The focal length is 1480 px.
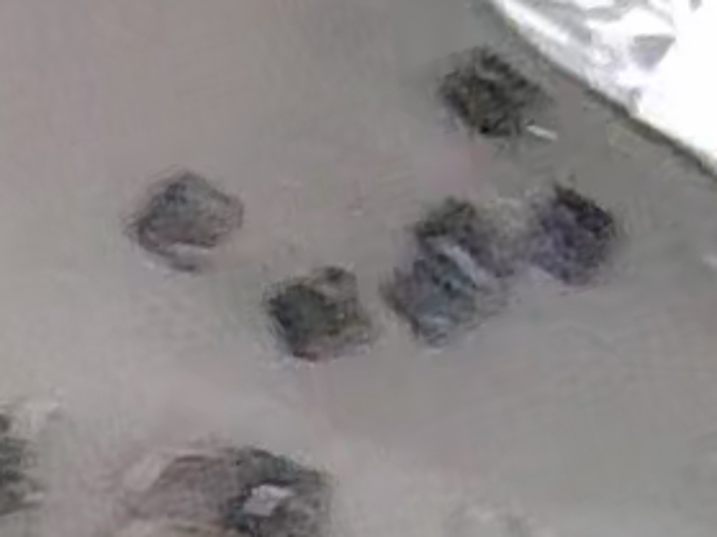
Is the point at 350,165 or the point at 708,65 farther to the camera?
the point at 350,165

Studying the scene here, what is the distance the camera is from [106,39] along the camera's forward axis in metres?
0.583

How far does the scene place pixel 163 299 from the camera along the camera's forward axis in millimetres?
537

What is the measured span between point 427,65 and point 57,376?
0.197 metres

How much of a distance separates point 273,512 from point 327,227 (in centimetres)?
11.2

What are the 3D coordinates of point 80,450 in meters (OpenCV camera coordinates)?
(-0.095, 0.063, 0.504)

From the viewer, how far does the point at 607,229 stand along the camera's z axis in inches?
22.75

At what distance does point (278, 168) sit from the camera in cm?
56.5

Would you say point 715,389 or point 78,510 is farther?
point 715,389

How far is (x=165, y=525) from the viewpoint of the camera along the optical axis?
0.498 meters

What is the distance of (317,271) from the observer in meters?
0.548

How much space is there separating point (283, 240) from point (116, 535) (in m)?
0.128

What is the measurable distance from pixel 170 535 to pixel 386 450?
8.2 cm

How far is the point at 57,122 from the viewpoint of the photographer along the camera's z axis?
1.866ft

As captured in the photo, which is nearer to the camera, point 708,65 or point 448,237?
point 708,65

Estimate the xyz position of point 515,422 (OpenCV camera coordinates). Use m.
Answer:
(0.055, 0.055, 0.535)

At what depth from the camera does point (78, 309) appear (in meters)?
0.529

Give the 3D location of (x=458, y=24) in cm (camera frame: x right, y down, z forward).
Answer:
(4.0, -9.9, 60.4)

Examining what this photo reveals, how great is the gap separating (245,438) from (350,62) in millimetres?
164

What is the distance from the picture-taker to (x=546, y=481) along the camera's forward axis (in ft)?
1.730

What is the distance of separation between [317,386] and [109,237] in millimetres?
96
